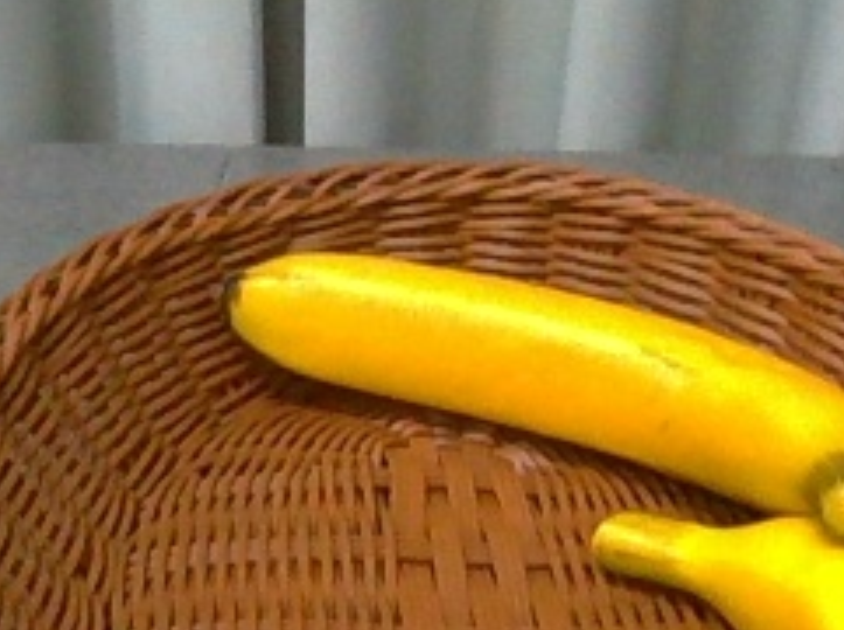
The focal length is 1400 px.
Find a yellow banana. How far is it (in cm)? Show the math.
Location: (649, 386)
Endpoints: (550, 435), (592, 298)
Size in pixels = sqrt((592 - 550)^2 + (435 - 298)^2) = 143 px
Physical size ≈ 3.8 cm
Distance from the camera = focal length * physical size / size in pixels = 1400 * 3.8 / 143 = 37.2 cm
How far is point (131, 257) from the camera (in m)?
0.383
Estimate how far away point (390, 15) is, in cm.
62.0
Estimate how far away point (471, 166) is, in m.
0.422
